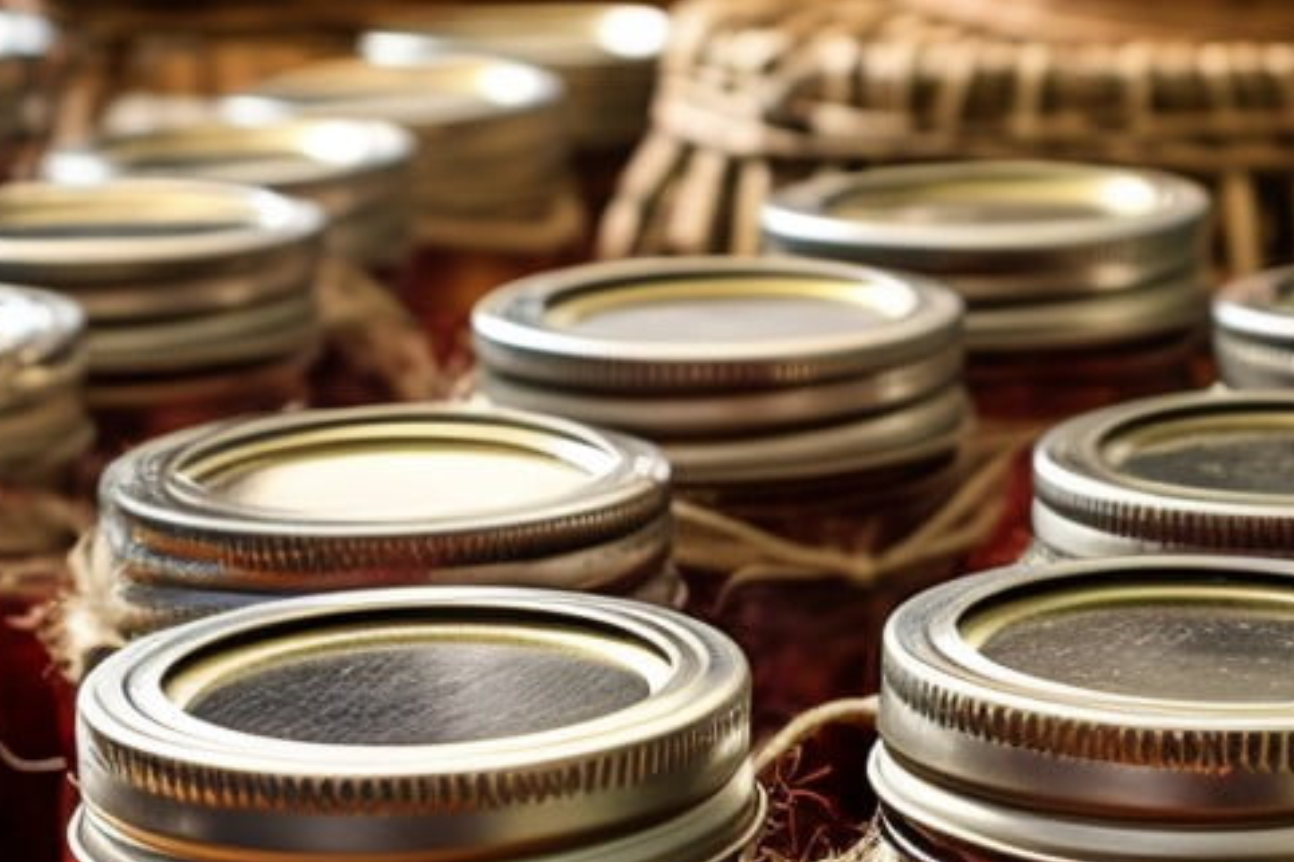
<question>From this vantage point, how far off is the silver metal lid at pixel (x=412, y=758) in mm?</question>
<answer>~629 mm</answer>
